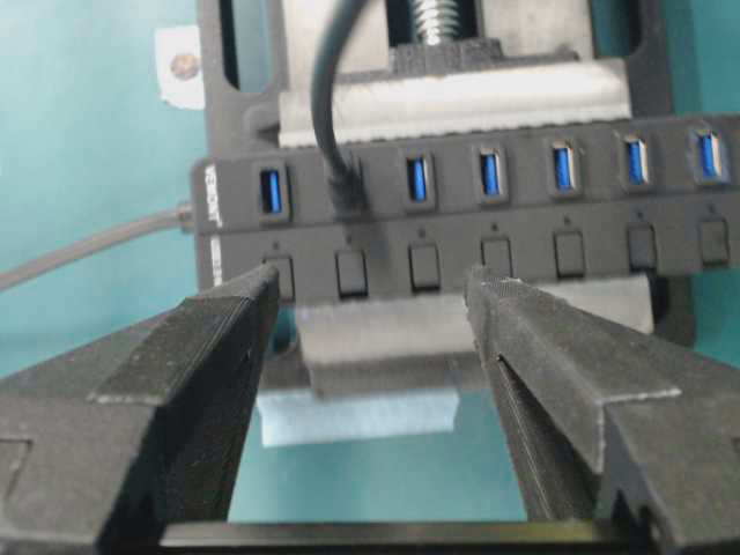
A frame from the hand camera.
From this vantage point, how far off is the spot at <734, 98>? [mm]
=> 267 mm
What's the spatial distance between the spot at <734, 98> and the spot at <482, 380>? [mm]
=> 144 mm
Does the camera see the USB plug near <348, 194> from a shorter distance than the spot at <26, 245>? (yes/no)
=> yes
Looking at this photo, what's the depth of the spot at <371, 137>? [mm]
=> 214 mm
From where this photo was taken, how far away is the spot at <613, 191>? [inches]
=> 8.3 in
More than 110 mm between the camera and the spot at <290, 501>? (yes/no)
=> yes
